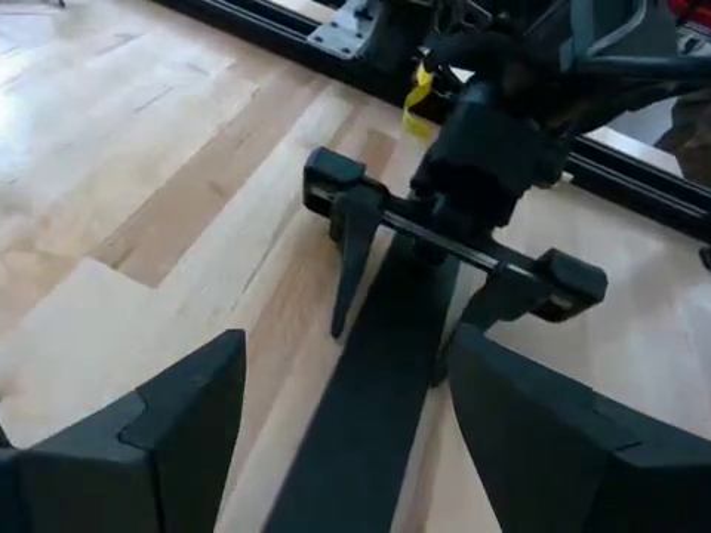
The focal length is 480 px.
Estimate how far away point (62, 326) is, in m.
0.248
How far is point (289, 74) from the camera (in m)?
0.493
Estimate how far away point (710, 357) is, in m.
0.363
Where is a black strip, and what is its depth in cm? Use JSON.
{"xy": [336, 496], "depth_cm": 22.9}
